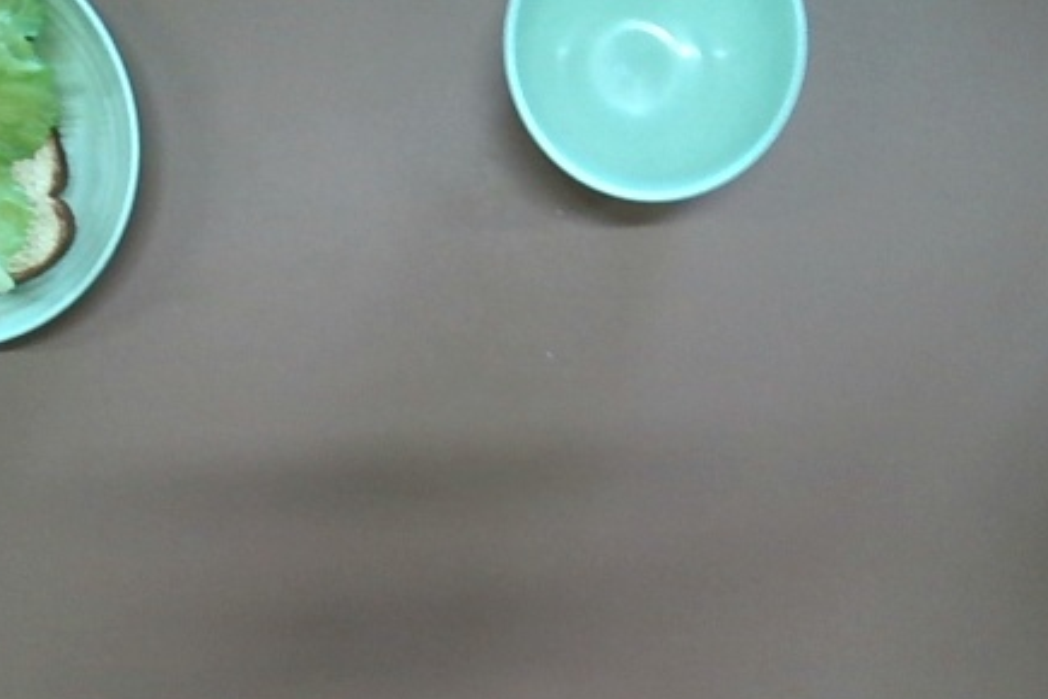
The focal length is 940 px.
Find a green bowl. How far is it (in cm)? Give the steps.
Position in the image: (656, 32)
Edge pixels: (504, 42), (805, 42)
Size in the image = 805 − 504 = 301 px
Real size ≈ 13.6 cm
Depth = focal length × real size / size in the image = 940 × 13.6 / 301 = 42.5 cm
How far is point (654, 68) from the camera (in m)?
0.452
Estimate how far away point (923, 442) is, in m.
0.504
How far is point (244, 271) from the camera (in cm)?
47.7
